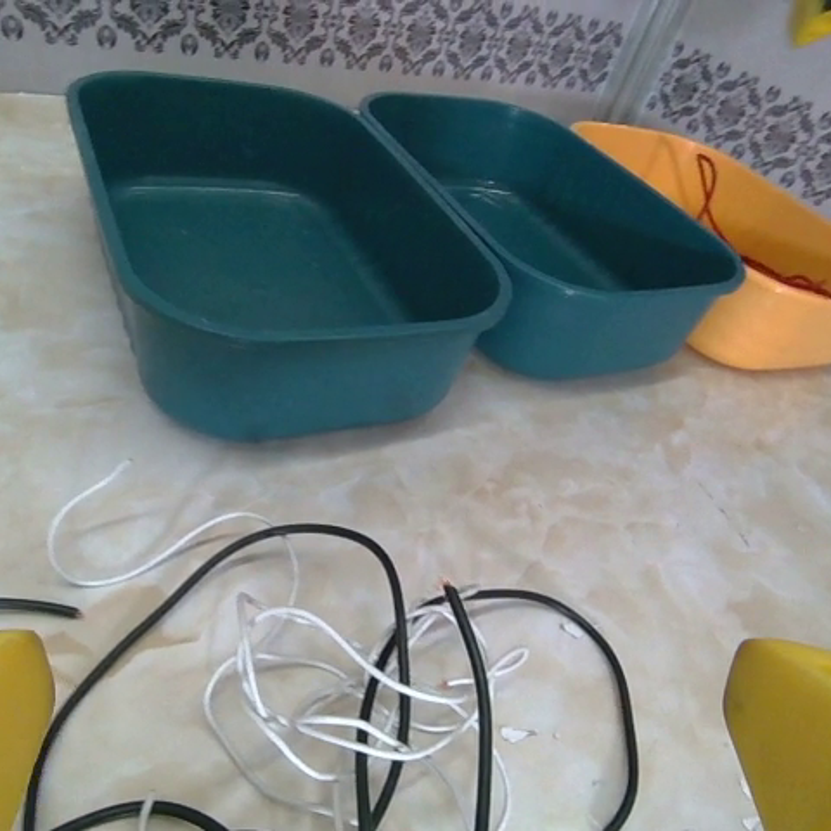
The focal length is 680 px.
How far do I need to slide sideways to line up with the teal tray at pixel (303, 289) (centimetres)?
5cm to the left
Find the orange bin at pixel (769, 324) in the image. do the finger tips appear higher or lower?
lower
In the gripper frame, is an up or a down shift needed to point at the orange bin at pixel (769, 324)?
down
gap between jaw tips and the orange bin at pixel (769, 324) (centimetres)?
38cm
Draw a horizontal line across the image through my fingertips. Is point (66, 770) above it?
no
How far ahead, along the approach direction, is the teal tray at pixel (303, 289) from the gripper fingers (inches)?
11in
